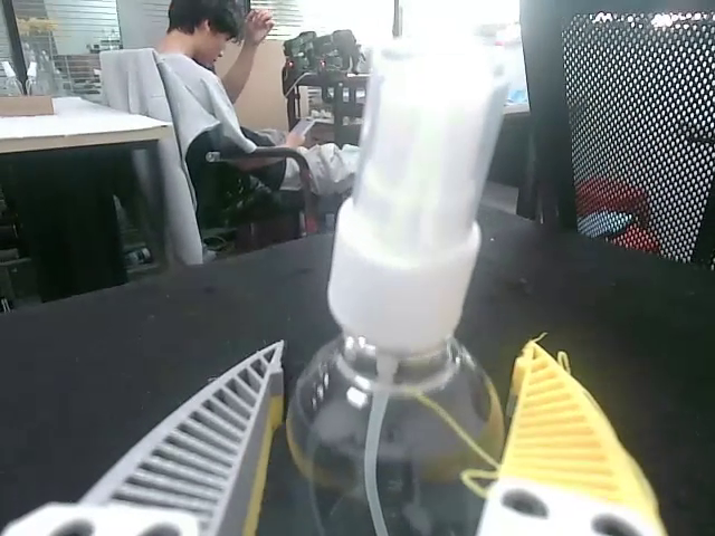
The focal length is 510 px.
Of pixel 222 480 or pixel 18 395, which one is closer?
pixel 222 480

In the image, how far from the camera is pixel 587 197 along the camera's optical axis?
1.430ft

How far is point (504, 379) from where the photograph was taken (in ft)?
0.840

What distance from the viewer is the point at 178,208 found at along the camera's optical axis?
1.509m

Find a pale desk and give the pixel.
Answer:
(78,123)

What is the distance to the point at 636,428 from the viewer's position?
0.736 ft

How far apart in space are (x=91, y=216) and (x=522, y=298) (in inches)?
52.81

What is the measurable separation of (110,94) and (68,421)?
1.693 metres

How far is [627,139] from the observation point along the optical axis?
39.6 centimetres

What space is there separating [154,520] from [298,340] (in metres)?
0.220

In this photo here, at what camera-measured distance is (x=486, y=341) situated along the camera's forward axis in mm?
290

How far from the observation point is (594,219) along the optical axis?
439mm

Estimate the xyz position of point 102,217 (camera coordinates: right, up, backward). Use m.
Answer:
(-0.670, 0.122, -1.411)

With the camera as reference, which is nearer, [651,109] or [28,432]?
[28,432]

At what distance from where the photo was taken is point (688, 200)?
1.252 ft

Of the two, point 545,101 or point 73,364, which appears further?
point 545,101

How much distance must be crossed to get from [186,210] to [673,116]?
4.463 feet

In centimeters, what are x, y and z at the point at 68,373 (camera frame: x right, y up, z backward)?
(-14.0, -5.7, -26.0)
